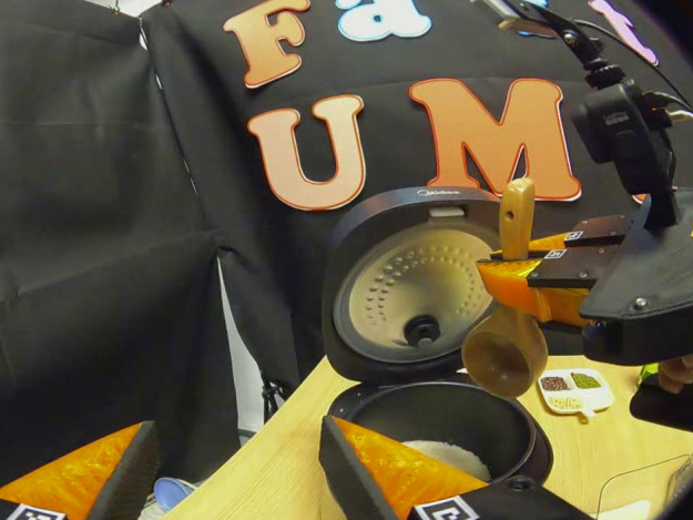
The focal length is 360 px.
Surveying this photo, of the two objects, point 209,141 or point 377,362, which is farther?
point 209,141

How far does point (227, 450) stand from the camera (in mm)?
1094

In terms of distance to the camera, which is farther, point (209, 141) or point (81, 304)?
point (209, 141)

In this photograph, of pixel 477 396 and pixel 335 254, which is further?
pixel 477 396

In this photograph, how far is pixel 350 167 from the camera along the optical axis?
2.706 ft

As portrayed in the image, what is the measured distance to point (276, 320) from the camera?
1083 millimetres

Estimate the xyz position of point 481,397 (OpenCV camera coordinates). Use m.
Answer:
(0.178, 0.178, 0.384)

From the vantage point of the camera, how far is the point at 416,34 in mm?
663

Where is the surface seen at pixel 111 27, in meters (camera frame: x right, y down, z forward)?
(-0.614, -0.851, 0.689)

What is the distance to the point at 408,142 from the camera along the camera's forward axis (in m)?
0.753

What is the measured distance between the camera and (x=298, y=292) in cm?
103.0

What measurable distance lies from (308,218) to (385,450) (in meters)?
0.837

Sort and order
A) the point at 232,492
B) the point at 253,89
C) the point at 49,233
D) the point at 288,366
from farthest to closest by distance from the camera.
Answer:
the point at 288,366 → the point at 253,89 → the point at 49,233 → the point at 232,492

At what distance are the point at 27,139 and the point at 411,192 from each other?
0.699 metres

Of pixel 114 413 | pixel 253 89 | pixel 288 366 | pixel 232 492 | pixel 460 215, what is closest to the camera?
pixel 460 215

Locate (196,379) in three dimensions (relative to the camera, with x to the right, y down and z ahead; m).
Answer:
(-0.436, 0.418, 0.949)

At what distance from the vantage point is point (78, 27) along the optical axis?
55.9 cm

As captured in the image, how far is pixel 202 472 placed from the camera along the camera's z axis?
3.107 feet

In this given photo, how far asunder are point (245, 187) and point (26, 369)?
77.9cm

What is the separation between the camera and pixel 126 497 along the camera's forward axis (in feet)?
0.240

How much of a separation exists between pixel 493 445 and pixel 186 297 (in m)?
0.833

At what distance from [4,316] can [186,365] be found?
58.8 cm

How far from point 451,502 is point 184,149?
1089 mm
